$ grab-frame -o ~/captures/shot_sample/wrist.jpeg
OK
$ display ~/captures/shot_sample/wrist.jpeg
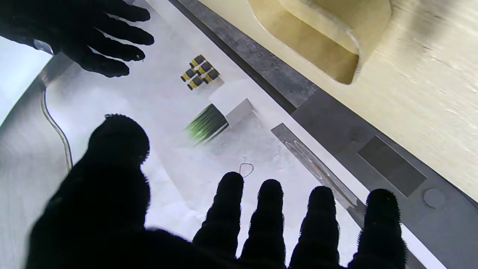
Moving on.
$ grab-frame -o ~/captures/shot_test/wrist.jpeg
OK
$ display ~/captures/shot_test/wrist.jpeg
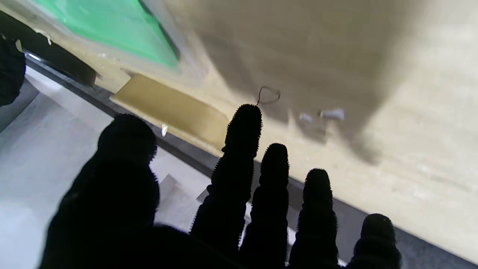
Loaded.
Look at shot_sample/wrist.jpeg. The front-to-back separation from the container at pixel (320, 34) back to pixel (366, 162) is 17 cm.
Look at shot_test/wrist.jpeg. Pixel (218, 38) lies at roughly 10 cm from the camera.
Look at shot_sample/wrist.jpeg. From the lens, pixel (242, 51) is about 58 cm away.
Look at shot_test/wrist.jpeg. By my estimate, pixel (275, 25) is 8 cm from the camera.
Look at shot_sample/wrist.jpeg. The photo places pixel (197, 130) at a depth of 56 cm.
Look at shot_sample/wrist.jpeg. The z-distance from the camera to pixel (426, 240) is 37 cm.
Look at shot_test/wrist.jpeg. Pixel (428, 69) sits 6 cm from the camera.
